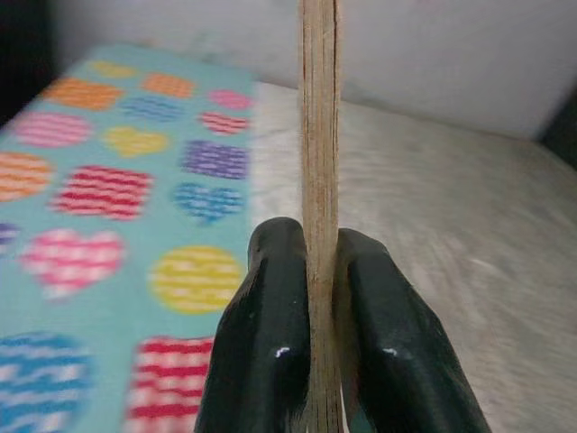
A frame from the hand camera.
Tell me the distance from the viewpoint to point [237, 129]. About 89.2cm.
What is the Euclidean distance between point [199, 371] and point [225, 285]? About 13.0cm apart.
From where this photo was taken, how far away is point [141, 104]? Approximately 85.9cm.
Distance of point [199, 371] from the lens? That's 41.4cm.
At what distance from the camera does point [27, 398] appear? Around 35.3cm.
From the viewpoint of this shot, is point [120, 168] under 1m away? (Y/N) Y.
